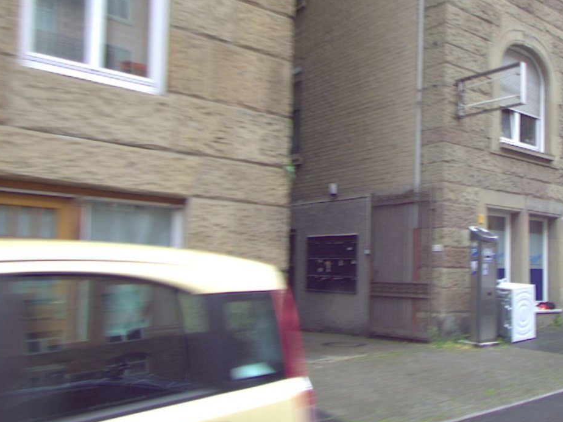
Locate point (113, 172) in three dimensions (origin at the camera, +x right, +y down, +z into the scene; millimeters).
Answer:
(-1676, -365, 6423)

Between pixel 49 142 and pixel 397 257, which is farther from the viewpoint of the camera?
pixel 397 257

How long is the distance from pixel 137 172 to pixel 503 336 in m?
5.98

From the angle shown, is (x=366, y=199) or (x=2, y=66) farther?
(x=366, y=199)

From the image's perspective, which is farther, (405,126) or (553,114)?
(553,114)

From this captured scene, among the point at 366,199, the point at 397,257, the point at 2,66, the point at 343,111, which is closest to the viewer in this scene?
the point at 2,66

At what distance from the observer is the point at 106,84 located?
6441 mm

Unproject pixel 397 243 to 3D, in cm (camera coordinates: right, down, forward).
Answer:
(196, 52, 1001)

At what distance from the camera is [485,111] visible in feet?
32.1

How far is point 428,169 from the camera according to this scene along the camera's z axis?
960 cm

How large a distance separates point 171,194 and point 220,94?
1.27 meters

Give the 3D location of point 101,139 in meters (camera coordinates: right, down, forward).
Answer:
(-1.78, -0.69, 6.38)

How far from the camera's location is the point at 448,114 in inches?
369

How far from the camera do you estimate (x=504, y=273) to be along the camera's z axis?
10434mm

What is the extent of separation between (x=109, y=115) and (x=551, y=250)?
858cm

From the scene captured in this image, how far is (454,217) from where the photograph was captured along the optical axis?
9287 mm

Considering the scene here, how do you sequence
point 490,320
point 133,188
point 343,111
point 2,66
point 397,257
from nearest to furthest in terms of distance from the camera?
point 2,66, point 133,188, point 490,320, point 397,257, point 343,111

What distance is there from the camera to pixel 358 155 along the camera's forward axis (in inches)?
437

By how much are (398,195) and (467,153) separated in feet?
4.32

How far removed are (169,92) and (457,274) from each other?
16.8 feet

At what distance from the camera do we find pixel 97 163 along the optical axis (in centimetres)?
635

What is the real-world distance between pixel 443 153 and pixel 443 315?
2455mm

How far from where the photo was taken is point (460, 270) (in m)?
9.27
